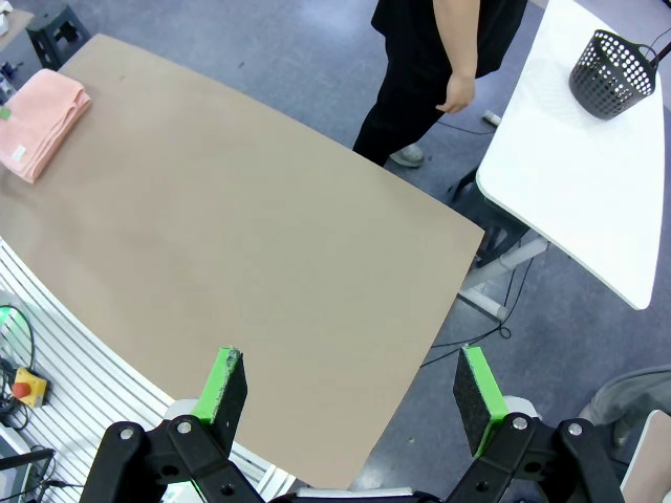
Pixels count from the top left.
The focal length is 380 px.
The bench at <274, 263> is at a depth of 69 centimetres.
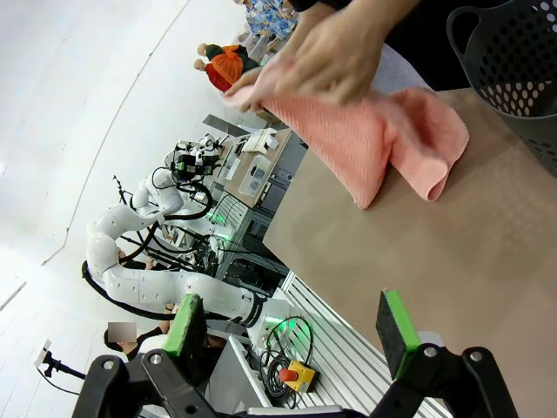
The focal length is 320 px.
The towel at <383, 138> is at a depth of 62 centimetres.
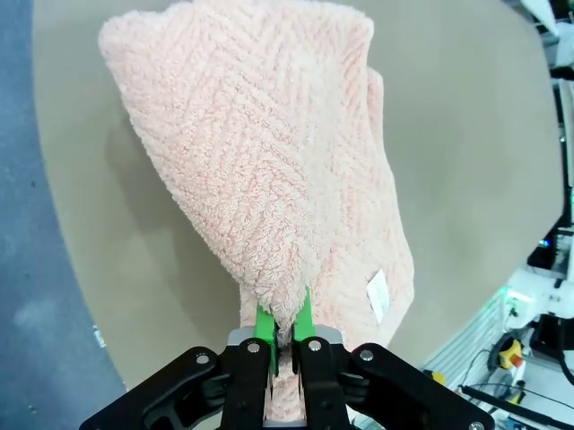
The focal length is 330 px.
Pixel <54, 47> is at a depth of 16 centimetres.
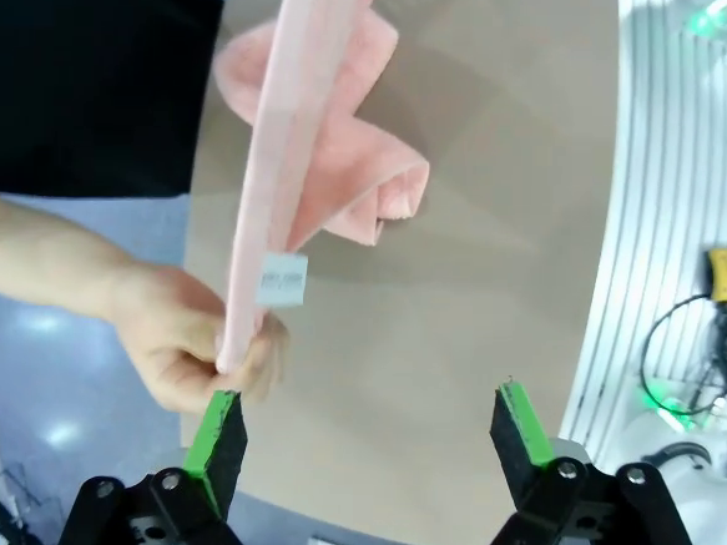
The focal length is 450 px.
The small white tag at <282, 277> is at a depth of 22 centimetres.
